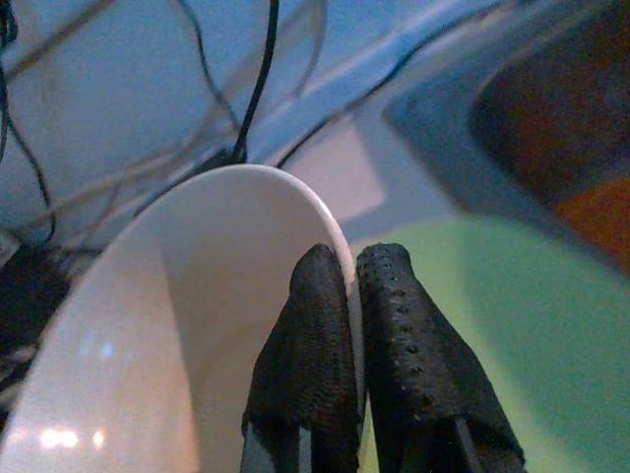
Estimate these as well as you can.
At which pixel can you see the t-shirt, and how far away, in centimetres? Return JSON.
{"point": null, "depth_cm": null}
How distant is the surface at (x=523, y=36) from the surface at (x=111, y=223) (centimetres)? Roughly is fine. Return JSON.
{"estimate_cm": 46}
The surface at (x=242, y=148) closer than 30cm to the lens? Return JSON.
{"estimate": false}
